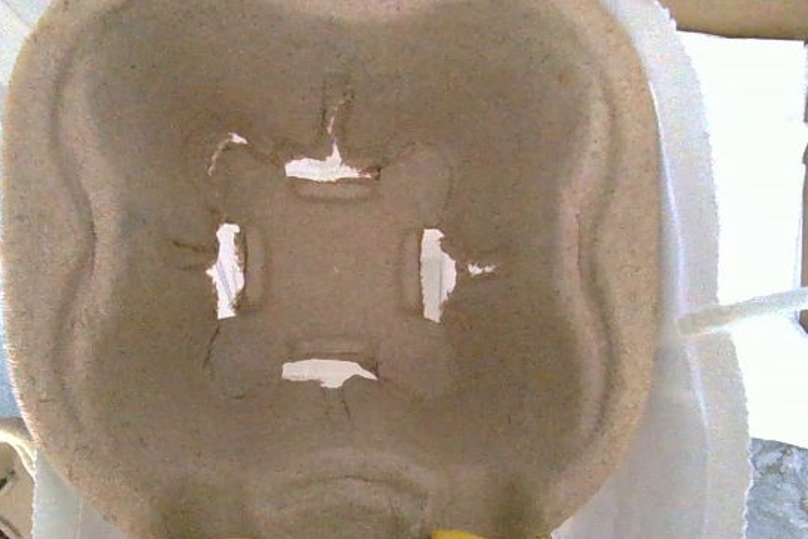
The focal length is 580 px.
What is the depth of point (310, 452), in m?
0.09
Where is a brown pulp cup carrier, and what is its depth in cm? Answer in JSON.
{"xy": [335, 255], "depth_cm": 11.2}
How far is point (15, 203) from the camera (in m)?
0.08
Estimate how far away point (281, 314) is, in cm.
11.2
